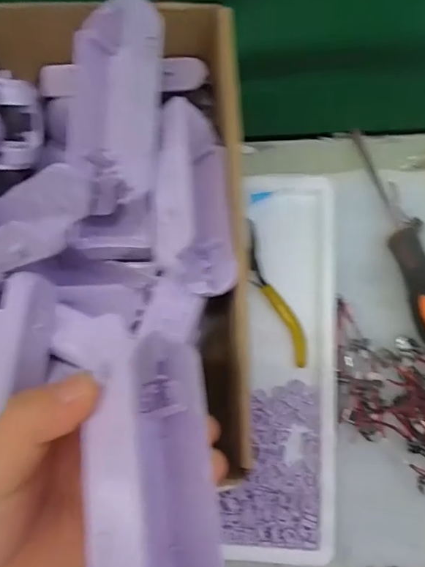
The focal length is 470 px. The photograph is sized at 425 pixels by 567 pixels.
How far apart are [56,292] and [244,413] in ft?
0.404

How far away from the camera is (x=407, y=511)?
0.313 metres

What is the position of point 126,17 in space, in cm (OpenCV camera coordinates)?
(-4.6, -13.4, 26.3)

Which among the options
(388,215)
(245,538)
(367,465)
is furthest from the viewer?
(388,215)

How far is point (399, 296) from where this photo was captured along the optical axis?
1.182 ft

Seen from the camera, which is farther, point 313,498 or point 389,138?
point 389,138

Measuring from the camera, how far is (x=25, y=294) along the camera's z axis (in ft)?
0.771

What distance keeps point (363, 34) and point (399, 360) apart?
1.385 ft

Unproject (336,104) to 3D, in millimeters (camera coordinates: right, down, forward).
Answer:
(149, -212, 620)

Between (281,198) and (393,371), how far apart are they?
151mm

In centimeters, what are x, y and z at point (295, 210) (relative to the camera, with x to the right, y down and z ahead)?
(6.1, -5.1, 36.3)

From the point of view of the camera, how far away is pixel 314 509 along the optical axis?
0.293 meters

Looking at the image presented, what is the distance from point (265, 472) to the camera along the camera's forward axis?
30.5 cm

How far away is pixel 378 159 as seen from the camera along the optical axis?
39.9cm

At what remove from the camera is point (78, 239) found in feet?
0.870

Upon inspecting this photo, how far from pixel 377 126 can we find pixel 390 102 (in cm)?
2.8

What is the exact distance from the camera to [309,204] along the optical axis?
364 millimetres

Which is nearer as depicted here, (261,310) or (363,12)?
(261,310)

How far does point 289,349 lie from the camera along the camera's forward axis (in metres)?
0.336

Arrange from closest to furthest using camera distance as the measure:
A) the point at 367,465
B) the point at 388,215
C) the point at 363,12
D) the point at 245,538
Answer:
the point at 245,538, the point at 367,465, the point at 388,215, the point at 363,12

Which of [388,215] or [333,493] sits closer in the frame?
[333,493]

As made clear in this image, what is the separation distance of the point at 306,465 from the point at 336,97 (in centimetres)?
47.1
